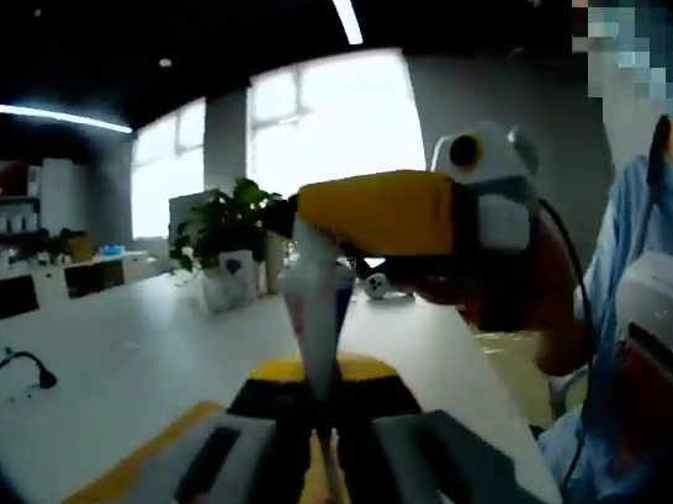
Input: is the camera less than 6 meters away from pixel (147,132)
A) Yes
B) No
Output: A)
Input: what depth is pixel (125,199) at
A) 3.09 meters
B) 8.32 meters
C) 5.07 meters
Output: A)
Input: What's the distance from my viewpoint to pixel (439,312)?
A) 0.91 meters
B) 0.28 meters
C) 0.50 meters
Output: C)
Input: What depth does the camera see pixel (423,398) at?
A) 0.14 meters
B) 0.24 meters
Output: B)
